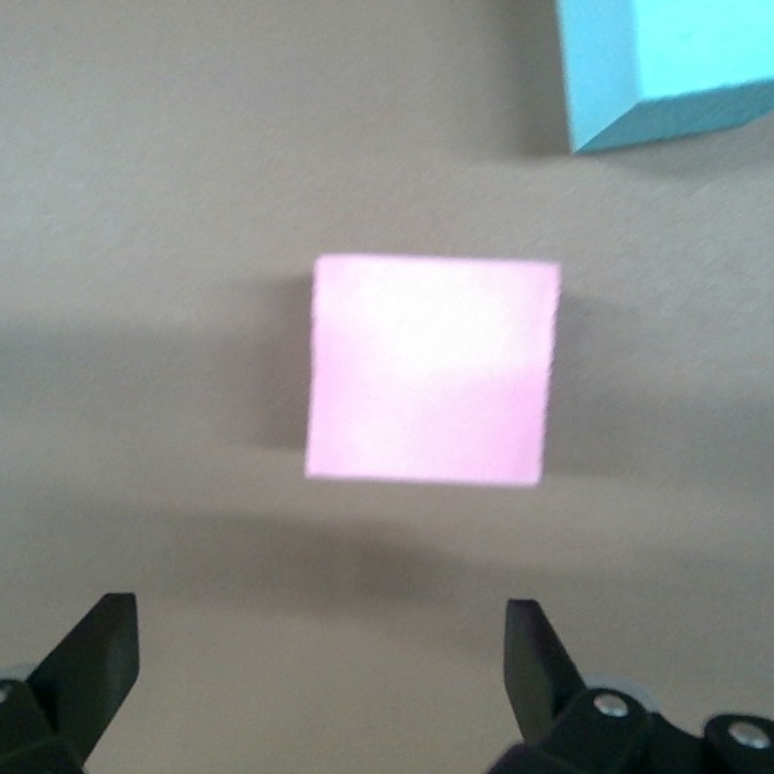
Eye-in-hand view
**Looking at the image, does the light-blue block sit to the right of the end effector?**
yes

**Quick sanity check: is the small matte pink foam cube closer than 10 centimetres to the end effector tips?**
yes

**up/down in my cam frame to face the light-blue block**
up

